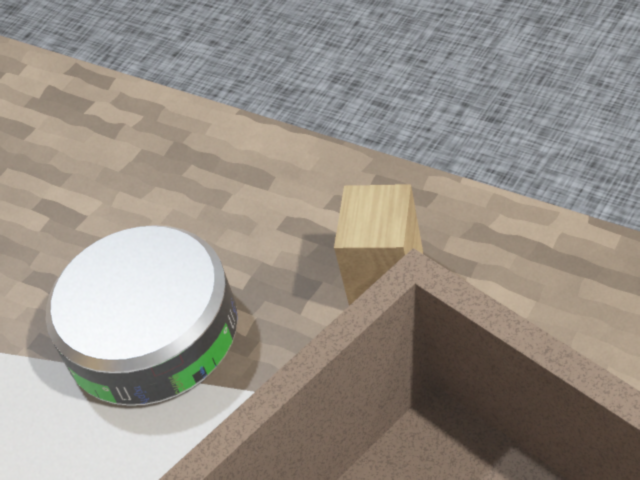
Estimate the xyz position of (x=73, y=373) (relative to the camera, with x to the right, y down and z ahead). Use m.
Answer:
(-0.113, 0.061, 0.585)

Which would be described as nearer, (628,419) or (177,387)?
(628,419)

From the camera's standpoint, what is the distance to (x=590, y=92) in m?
1.677

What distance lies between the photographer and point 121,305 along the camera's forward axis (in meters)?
0.581

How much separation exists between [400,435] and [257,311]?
0.102 meters

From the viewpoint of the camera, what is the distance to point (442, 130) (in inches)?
66.11

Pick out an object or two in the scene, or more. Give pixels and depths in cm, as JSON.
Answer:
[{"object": "block", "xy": [374, 233], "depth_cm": 56.6}]

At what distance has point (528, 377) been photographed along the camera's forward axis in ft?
1.598

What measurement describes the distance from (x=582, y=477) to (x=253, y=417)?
0.445 feet

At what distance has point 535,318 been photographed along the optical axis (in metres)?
0.580

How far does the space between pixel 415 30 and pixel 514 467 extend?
1.349 m

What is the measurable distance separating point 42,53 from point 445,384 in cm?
35.6

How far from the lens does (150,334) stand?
0.567 meters

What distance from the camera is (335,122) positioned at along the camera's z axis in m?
1.725

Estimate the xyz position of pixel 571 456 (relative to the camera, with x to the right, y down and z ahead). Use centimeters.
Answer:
(9.9, 8.5, 50.4)

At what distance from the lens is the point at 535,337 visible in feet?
1.579

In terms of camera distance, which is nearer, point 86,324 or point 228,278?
point 86,324

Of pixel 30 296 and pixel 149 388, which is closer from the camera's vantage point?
pixel 149 388
